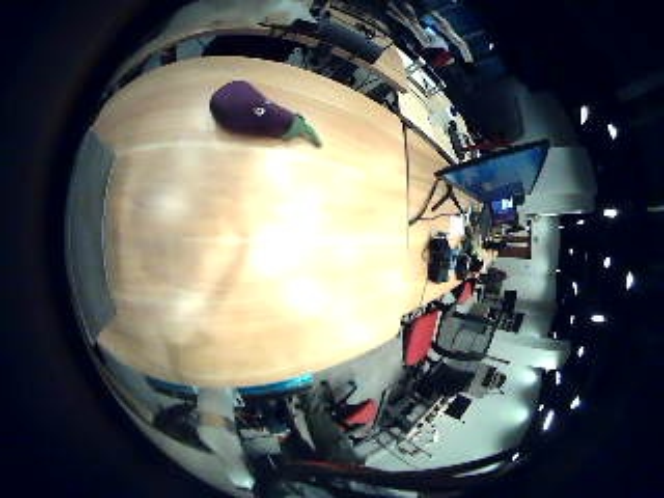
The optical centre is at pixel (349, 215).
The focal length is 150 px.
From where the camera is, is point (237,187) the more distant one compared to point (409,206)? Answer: No.
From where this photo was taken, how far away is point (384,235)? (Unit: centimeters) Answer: 40.1
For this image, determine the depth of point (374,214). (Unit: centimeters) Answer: 38.3
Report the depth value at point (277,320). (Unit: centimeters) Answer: 24.6
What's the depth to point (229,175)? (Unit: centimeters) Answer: 21.1
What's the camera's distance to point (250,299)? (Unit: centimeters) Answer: 22.4
